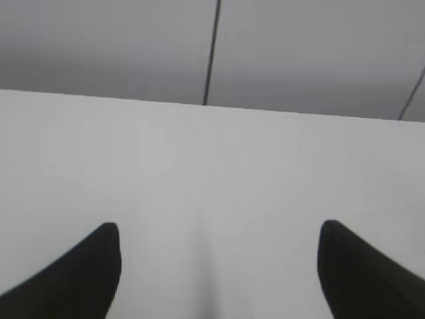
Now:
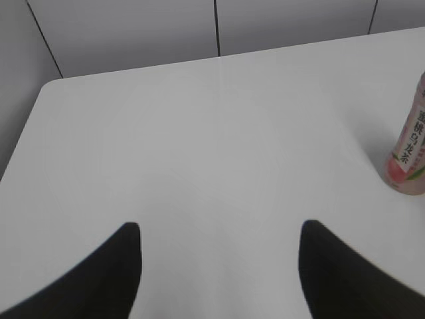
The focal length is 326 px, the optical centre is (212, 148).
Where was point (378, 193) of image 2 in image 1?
out of view
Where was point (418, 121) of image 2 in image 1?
out of view
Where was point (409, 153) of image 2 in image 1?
out of view
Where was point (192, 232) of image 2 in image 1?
out of view
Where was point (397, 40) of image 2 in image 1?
out of view
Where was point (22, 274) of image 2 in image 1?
out of view
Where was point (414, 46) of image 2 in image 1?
out of view
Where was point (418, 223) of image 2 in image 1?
out of view
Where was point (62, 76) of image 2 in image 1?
out of view
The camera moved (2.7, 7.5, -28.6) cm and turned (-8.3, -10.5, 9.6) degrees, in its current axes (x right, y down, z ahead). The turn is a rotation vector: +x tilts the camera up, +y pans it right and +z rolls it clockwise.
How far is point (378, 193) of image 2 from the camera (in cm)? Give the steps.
Match in image 1: out of view, so can't triangulate
Depth ≈ 44.9 cm
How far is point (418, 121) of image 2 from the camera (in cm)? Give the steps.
Match in image 1: out of view, so can't triangulate
Depth ≈ 38.6 cm
